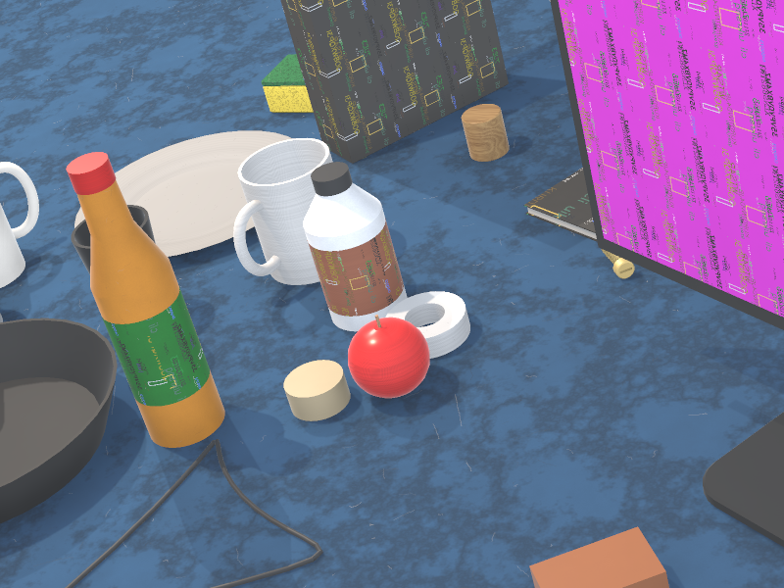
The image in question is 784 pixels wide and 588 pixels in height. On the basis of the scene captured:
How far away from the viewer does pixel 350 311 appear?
1252mm

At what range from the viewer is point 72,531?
113.2cm

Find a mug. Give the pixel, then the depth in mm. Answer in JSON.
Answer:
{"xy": [280, 208], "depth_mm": 1302}

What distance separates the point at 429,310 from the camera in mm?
1240

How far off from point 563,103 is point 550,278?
304mm

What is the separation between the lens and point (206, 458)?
3.832ft

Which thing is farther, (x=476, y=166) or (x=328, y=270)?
(x=476, y=166)

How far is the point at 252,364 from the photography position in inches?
49.56

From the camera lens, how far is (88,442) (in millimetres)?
1179

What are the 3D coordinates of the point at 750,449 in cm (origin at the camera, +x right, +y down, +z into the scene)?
(23.1, 10.0, 101.9)

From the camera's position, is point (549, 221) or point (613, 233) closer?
point (613, 233)

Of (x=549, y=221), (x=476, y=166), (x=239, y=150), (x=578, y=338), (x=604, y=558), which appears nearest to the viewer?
(x=604, y=558)

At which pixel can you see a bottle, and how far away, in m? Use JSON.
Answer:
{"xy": [145, 314], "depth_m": 1.124}

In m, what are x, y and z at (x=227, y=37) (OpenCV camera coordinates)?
(-0.193, -0.301, 1.853)

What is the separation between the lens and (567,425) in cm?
109.9

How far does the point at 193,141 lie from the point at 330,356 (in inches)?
17.34

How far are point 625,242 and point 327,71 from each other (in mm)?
467

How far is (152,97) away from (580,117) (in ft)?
2.672

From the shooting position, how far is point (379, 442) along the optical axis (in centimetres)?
113.4
